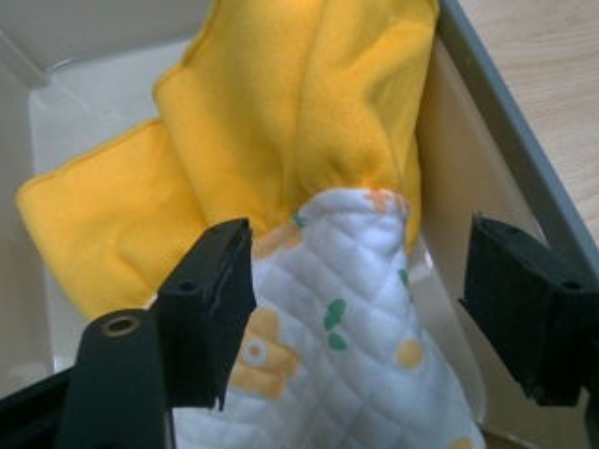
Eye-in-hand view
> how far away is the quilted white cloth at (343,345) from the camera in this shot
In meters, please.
0.105 meters
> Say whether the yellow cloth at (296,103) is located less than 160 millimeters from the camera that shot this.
Yes
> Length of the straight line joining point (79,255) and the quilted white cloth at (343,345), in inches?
4.2 inches
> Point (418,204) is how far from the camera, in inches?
6.5 inches
